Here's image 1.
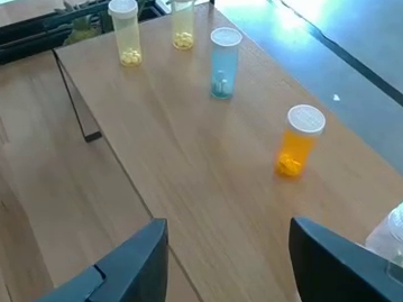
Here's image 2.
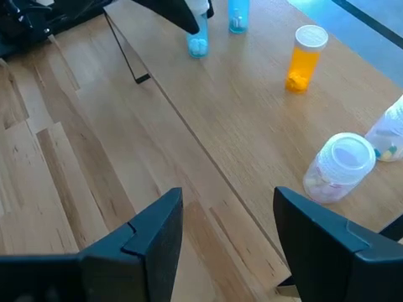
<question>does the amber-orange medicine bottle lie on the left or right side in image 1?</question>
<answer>right</answer>
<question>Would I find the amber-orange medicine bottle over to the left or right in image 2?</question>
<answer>right</answer>
